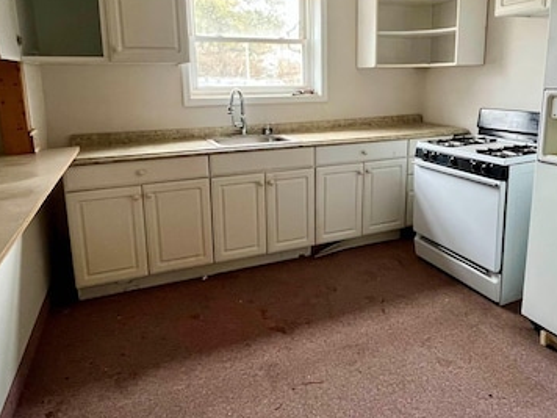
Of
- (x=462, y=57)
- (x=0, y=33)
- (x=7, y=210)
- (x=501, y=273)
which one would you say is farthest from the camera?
(x=462, y=57)

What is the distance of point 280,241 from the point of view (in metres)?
3.07

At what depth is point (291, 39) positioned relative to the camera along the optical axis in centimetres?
330

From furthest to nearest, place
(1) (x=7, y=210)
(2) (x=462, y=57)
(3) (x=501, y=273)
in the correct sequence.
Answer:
(2) (x=462, y=57) → (3) (x=501, y=273) → (1) (x=7, y=210)

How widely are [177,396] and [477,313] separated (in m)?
1.67

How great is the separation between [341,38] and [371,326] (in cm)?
234

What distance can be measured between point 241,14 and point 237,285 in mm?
2034

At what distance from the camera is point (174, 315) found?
2.56 m

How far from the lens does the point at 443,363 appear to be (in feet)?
6.73

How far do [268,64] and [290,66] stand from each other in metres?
0.20

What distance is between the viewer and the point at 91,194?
2528 mm

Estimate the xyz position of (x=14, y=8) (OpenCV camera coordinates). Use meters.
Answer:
(-1.32, -1.02, 2.05)

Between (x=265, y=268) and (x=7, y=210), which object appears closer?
(x=7, y=210)

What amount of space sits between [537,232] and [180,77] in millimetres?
2491

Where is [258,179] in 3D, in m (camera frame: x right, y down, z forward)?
(-0.12, -0.22, 2.87)

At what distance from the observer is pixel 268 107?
3.31m

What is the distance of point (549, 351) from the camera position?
6.89 feet

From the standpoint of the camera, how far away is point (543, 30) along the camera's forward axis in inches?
101

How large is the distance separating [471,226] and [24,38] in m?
2.84

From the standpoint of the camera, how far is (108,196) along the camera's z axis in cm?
257

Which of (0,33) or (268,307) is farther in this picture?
(268,307)

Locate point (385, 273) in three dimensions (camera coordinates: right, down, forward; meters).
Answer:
(0.76, 0.43, 2.96)

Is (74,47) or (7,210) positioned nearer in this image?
(7,210)
